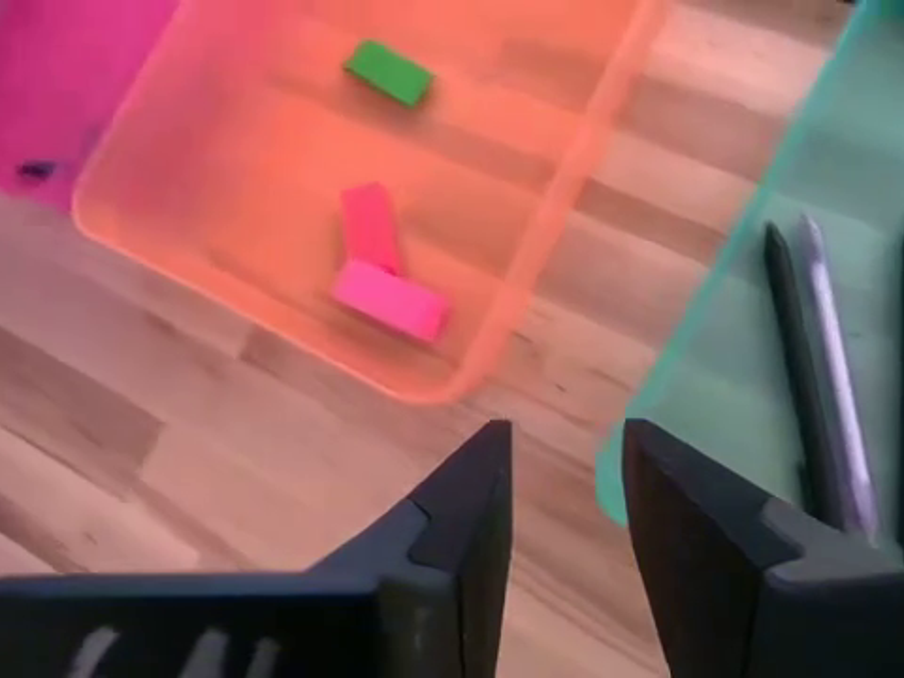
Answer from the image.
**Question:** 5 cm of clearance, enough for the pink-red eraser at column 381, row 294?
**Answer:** Yes.

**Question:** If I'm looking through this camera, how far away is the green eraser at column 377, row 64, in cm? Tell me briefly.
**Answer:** Looking through the camera, the green eraser at column 377, row 64 is about 30.7 cm away.

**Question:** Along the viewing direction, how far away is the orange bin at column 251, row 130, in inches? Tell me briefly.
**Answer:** The distance from the camera to the orange bin at column 251, row 130 is 12.6 in.

